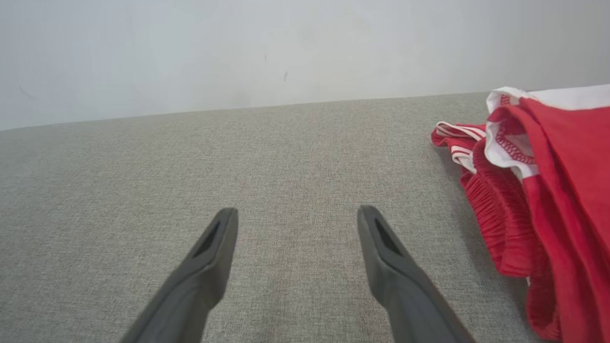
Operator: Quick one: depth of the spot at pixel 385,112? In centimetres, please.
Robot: 35.2 centimetres
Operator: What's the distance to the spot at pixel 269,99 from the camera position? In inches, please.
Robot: 23.2 inches
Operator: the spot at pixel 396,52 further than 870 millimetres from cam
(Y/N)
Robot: N
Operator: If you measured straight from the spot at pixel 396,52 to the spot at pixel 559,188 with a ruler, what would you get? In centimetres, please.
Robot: 45.6 centimetres
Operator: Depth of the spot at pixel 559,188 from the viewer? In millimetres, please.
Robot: 123 millimetres
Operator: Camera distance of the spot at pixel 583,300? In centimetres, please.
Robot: 11.3 centimetres
